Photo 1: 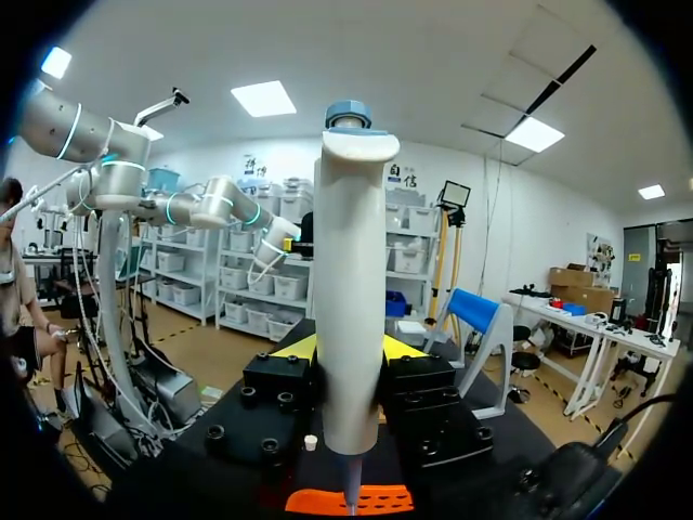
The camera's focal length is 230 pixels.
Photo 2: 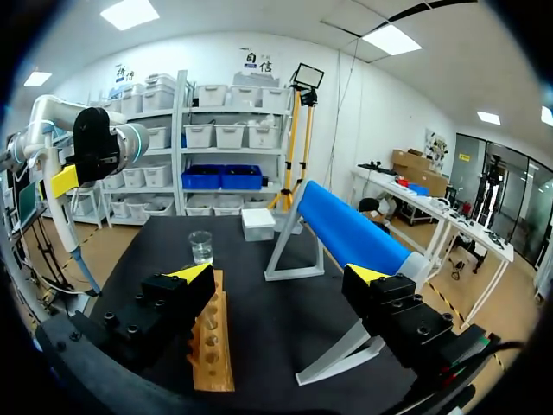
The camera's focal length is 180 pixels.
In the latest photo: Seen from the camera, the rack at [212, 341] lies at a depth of 195 millimeters.
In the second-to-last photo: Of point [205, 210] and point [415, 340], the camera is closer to point [205, 210].
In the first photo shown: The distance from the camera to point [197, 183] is 2472 millimeters.
